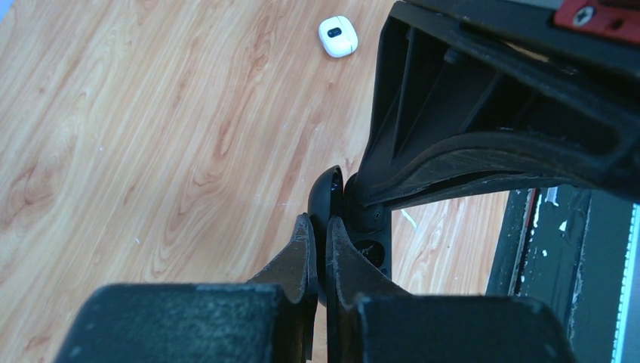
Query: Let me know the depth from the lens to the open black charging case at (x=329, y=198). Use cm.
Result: 14.6 centimetres from the camera.
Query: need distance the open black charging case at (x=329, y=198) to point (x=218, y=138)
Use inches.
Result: Around 12.0 inches, point to point.
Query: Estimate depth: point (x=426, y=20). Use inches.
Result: Around 3.6 inches.
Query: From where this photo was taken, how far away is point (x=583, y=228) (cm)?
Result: That's 40.4 centimetres.
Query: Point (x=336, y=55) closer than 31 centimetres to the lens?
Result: no
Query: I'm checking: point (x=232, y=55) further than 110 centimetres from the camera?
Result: no
